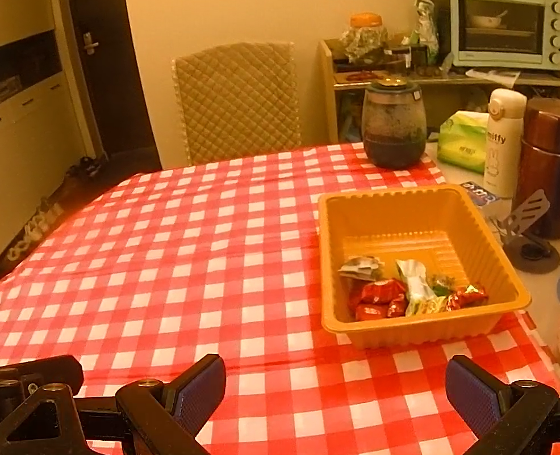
Prompt: Could you figure out which of the snacks located at (402, 290) and the point at (492, 42) is farther away?
a: the point at (492, 42)
b: the snacks located at (402, 290)
Response: a

Prompt: Q: distance between the orange tray located at (498, 264) and the worktop located at (201, 253)?
a: 42.8 centimetres
b: 75.8 centimetres
Response: a

Prompt: Compare the depth of the worktop located at (201, 253) and the orange tray located at (498, 264). Which is farther?
a: the worktop
b: the orange tray
Response: a

Prompt: How far is the point at (438, 325) away from the snacks located at (402, 290)?
a: 5.1 centimetres
b: 8.2 centimetres
c: 13.4 centimetres
Response: b

Prompt: So how far away from us is the point at (438, 325) in this picture?
a: 39.7 centimetres
b: 81.6 centimetres
Response: a

Prompt: Does the point at (272, 355) lie beyond 60 centimetres of the camera?
a: Yes
b: No
Response: b

Prompt: is the camera less than 500 centimetres away from the point at (55, 24)
a: Yes
b: No
Response: a

Prompt: the depth at the point at (63, 235)?
a: 148.9 centimetres
b: 22.2 centimetres
c: 78.9 centimetres
d: 41.8 centimetres
Response: c

